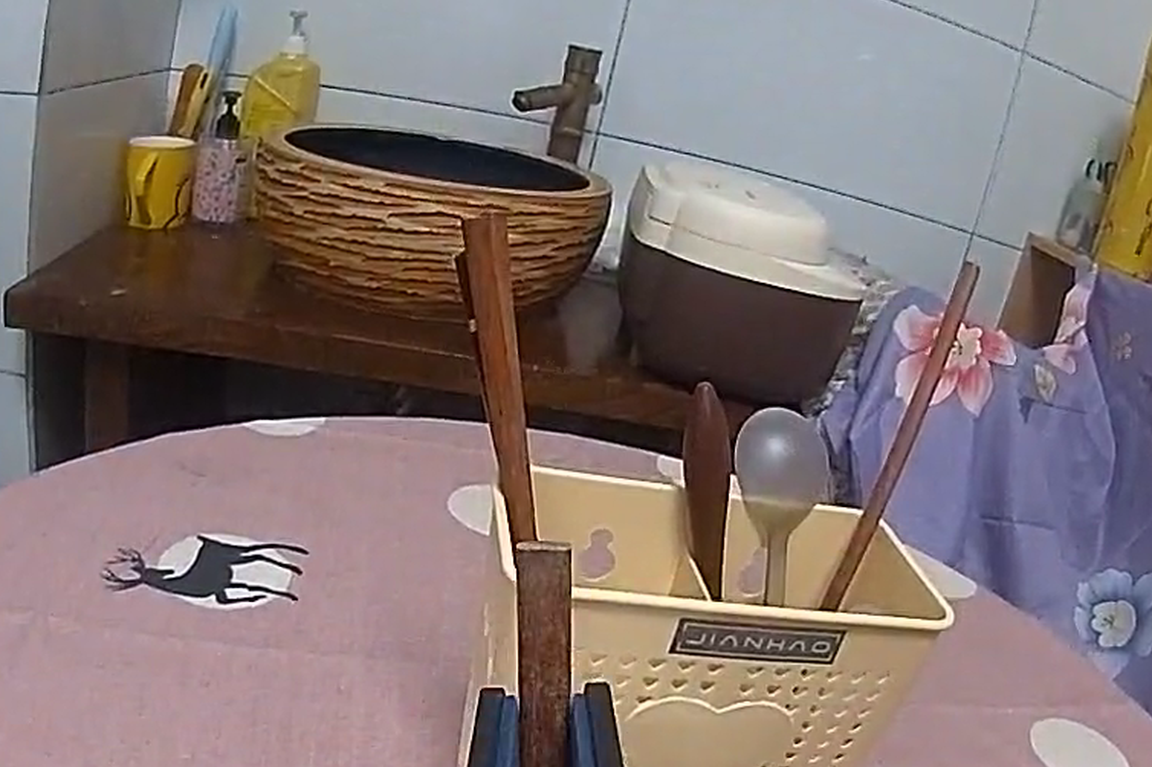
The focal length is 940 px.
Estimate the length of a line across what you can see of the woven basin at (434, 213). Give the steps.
Physical span ≈ 35.4 cm
Edges: (246, 205), (591, 252)
Span in the image = √((591 − 246)² + (252 − 205)²) = 348 px
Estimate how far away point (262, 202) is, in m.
0.891
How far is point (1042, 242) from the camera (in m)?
1.266
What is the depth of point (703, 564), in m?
0.317
